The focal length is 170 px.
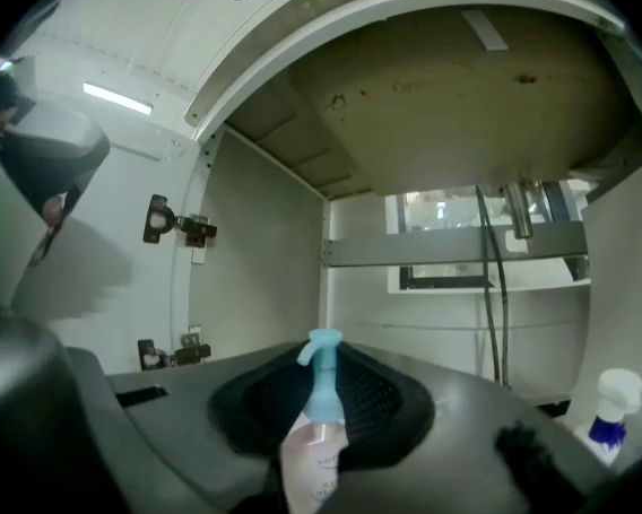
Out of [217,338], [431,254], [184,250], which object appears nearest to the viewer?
[184,250]

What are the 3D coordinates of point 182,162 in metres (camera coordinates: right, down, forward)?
(-0.196, -0.133, 0.185)

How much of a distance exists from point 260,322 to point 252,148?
14.50 inches

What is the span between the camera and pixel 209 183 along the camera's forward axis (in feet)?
0.810

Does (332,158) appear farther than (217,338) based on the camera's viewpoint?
Yes

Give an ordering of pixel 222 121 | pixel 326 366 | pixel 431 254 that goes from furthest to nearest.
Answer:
1. pixel 431 254
2. pixel 222 121
3. pixel 326 366

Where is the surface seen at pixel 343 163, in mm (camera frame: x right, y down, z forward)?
(53, -234, 389)

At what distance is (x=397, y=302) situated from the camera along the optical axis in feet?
1.457

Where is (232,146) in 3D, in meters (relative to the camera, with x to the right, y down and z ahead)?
(-0.174, -0.215, 0.277)

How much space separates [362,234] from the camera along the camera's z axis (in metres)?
0.521

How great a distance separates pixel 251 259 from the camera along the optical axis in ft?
1.053

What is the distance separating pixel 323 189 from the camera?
520 millimetres

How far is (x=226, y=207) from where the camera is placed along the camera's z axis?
0.907ft

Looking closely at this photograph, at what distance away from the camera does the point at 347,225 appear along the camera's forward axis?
553 mm

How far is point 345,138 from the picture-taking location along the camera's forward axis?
204 mm

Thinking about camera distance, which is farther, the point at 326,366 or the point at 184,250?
the point at 184,250

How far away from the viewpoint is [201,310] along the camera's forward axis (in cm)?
23.1

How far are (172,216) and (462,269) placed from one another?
0.828 m

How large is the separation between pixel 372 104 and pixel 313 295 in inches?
17.77

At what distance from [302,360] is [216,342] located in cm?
24.3

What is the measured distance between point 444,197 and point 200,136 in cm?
79.7

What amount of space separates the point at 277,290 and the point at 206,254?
17.4cm

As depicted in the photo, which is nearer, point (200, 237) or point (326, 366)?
point (326, 366)
